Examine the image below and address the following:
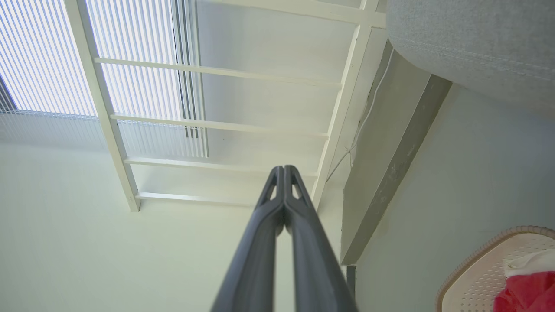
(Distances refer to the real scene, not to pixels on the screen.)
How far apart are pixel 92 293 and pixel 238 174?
0.81 meters

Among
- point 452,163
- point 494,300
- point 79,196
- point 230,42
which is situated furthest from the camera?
point 79,196

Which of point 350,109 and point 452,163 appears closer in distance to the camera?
point 452,163

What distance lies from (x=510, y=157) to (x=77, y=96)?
1.48 m

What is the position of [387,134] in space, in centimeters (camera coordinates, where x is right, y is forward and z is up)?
(36.2, 69.1, 6.6)

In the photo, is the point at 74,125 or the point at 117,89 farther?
the point at 74,125

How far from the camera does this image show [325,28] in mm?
742

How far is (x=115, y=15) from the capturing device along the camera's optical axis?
2.054ft

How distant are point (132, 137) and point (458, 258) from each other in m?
1.19

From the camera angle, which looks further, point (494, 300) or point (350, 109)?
point (350, 109)

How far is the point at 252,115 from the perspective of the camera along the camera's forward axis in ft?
3.06

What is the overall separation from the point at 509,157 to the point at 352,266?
2.719ft

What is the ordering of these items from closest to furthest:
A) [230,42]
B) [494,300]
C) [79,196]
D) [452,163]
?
[494,300] < [452,163] < [230,42] < [79,196]

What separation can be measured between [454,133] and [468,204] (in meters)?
0.18

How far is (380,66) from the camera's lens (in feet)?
2.52

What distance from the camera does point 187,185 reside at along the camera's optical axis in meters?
1.01

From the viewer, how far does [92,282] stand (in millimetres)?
875

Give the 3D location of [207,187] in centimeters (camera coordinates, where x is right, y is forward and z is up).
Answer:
(-33.5, 101.8, -15.8)

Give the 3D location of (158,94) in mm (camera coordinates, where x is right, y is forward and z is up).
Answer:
(-448, 785, 225)

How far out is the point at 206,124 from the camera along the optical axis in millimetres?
788

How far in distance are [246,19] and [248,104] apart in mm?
313

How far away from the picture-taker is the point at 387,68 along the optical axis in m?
0.72

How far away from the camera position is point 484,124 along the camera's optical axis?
45.3 centimetres
